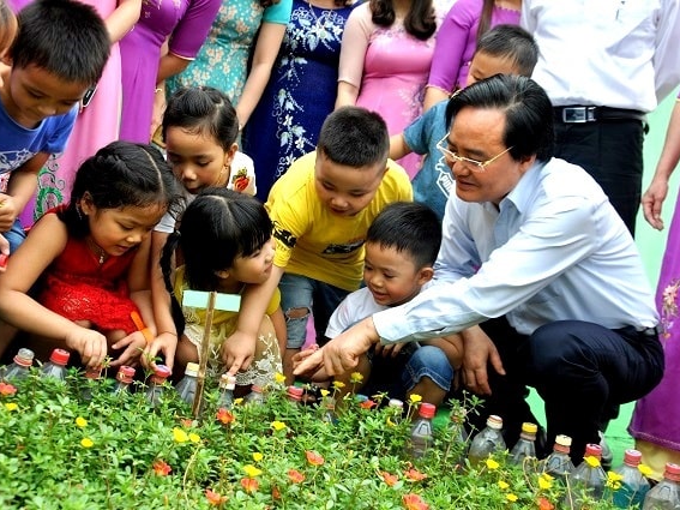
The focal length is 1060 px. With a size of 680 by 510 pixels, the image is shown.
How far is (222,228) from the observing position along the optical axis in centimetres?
331

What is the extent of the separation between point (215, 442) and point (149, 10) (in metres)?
1.95

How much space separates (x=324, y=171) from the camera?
11.8 feet

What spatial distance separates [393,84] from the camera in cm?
459

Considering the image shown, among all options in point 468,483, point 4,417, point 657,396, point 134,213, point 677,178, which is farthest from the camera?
point 677,178

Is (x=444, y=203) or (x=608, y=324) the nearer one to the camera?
(x=608, y=324)

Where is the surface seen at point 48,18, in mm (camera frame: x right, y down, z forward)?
(-855, -693, 3109)

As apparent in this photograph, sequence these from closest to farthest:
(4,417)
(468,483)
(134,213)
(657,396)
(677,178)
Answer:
(4,417)
(468,483)
(134,213)
(657,396)
(677,178)

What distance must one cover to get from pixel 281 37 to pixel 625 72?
1438mm

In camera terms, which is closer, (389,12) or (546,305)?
(546,305)

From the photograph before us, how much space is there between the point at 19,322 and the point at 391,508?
4.44 ft

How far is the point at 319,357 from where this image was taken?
321cm

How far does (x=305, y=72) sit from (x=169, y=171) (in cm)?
145

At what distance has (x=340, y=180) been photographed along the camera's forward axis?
358 centimetres

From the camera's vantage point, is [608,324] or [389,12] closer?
[608,324]

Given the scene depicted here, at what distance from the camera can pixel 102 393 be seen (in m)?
2.79

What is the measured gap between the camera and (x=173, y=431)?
2.48 metres

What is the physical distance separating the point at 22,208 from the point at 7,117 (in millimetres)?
336

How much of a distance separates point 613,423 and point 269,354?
6.35ft

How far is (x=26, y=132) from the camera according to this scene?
10.4 ft

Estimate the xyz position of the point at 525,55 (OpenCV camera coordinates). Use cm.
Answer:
(68, -73, 391)

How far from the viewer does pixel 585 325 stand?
339 cm

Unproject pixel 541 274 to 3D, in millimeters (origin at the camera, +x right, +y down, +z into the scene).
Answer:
(627, 60, 3306)
